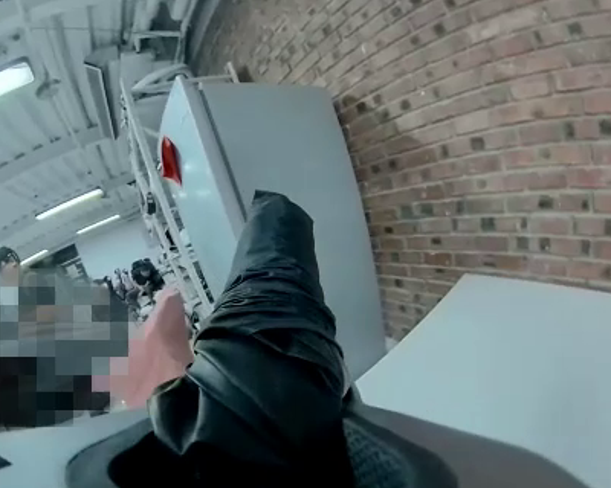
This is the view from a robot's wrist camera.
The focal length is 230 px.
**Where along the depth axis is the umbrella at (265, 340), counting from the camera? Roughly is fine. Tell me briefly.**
From the viewpoint of this photo, the umbrella at (265, 340) is 0.09 m away.

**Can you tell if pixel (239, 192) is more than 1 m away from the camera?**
no

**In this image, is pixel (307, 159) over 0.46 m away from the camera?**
yes

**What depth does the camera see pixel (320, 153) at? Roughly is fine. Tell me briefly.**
In camera coordinates, pixel (320, 153) has a depth of 0.80 m.

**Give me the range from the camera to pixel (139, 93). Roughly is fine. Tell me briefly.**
Pixel (139, 93) is at a depth of 0.93 m.

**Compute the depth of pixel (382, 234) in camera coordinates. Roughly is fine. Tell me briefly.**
Along the camera's viewing axis, pixel (382, 234) is 0.99 m out.

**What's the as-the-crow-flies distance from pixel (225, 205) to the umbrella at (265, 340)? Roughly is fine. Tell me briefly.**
The straight-line distance between pixel (225, 205) and the umbrella at (265, 340) is 0.53 m.

